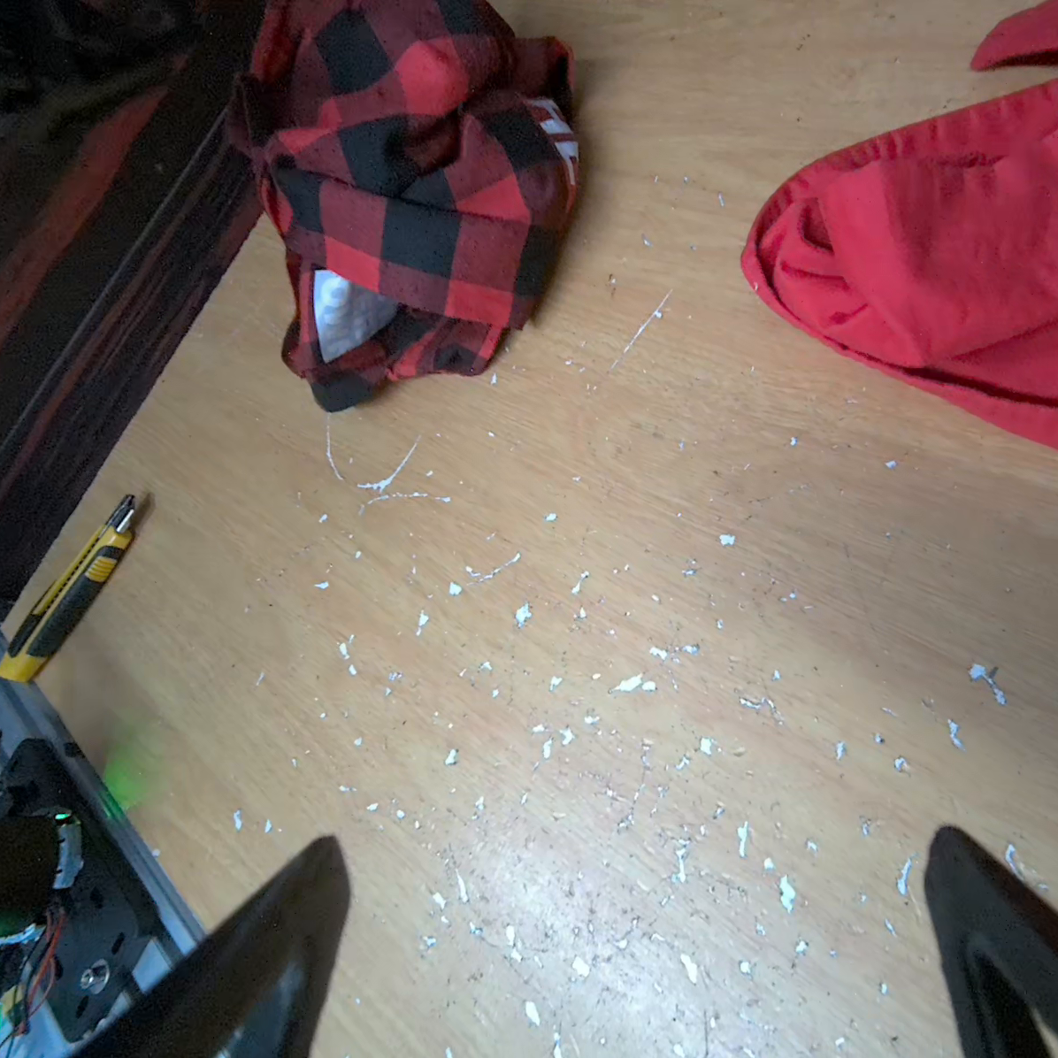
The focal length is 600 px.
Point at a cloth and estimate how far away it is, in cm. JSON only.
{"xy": [397, 112], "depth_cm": 32.5}
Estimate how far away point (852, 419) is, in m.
0.285
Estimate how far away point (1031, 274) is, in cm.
21.5
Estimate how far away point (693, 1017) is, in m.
0.236
